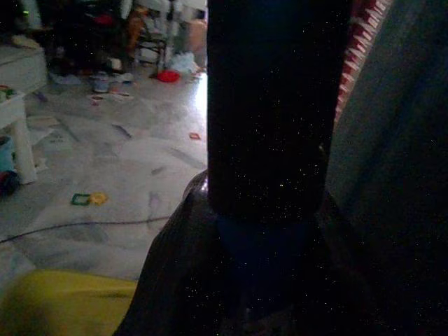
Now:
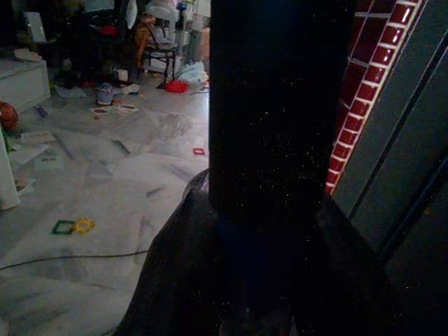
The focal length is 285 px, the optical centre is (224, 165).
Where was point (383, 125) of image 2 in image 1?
[361, 91]
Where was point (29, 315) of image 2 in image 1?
[63, 268]
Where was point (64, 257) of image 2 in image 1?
[85, 223]
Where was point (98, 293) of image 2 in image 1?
[119, 252]
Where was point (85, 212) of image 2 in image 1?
[98, 187]
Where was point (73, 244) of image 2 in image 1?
[92, 213]
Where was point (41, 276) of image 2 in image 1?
[67, 238]
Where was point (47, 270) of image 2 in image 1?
[72, 234]
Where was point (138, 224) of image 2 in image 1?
[146, 197]
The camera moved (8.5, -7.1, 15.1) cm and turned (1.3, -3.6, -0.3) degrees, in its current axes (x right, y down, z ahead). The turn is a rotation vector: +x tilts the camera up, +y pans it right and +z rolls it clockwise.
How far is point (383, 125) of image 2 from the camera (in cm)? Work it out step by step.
In image 1: (361, 91)
Lens distortion: small
Corrected for the turn = (361, 91) rotated by (-1.3, 3.6, 0.3) degrees = (383, 96)
Disparity in y = 96 - 125 = -29 px
Pixels from centre = 96 - 165 = -69 px
Depth = (focal length × move down - pixels from centre × move ahead) / disparity = (285 × (-7.1) - (-69) × 15.1) / (-29) = (-2023.5 - (-1041.9)) / (-29) = -981.6 / (-29) = 33.8 cm
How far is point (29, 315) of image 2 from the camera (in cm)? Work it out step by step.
In image 1: (63, 268)
Lens distortion: small
Corrected for the turn = (63, 268) rotated by (-1.3, 3.6, 0.3) degrees = (84, 271)
Disparity in x = 84 - 29 = 55 px
Pixels from centre = 84 - 224 = -140 px
Depth = (focal length × move right - pixels from centre × move ahead) / disparity = (285 × 8.5 - (-140) × 15.1) / 55 = (2422.5 - (-2114)) / 55 = 4536.5 / 55 = 82.5 cm
